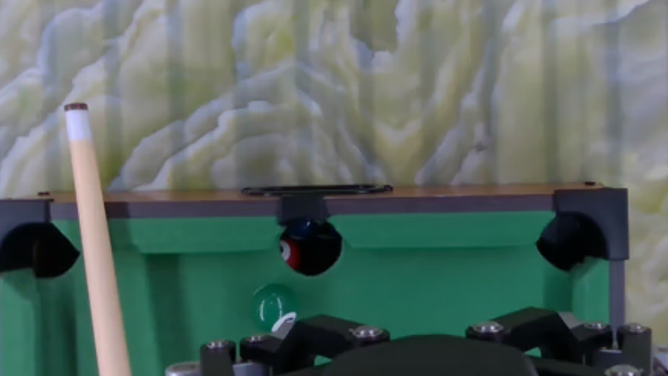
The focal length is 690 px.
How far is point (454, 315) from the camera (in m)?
0.39
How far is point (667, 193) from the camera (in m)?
0.45
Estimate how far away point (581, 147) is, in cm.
44.7
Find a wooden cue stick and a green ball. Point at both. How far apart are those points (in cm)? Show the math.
Wooden cue stick: pixel (95, 234), depth ≈ 36.0 cm
Green ball: pixel (275, 300), depth ≈ 37.1 cm
Difference in the image plane ≈ 9.8 cm
Depth difference = 37.1 - 36.0 = 1.1 cm
Total distance = √(difference in the image plane² + depth difference²) = √(9.8² + 1.1²) = 9.9 cm
